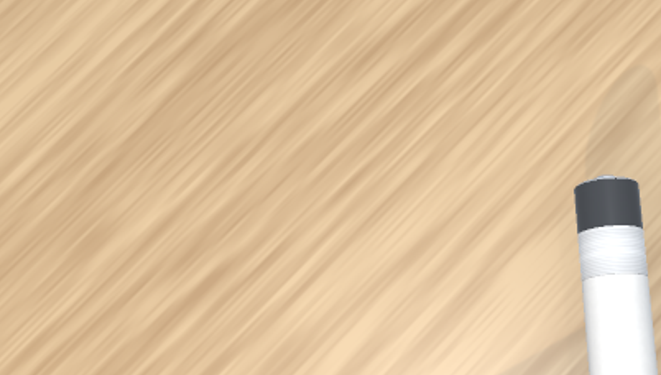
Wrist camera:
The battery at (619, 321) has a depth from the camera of 5.8 inches.
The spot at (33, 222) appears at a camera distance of 7.0 inches.
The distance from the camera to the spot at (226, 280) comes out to 6.7 inches.
